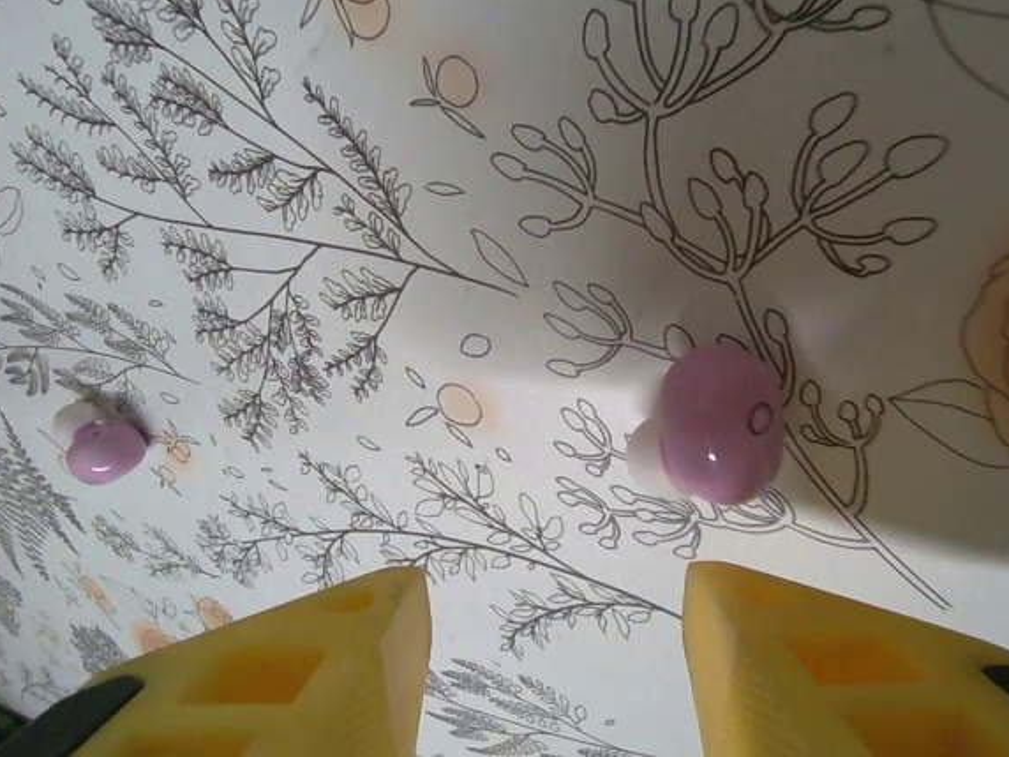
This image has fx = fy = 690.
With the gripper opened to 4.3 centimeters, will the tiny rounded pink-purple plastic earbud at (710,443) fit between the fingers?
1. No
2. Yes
2
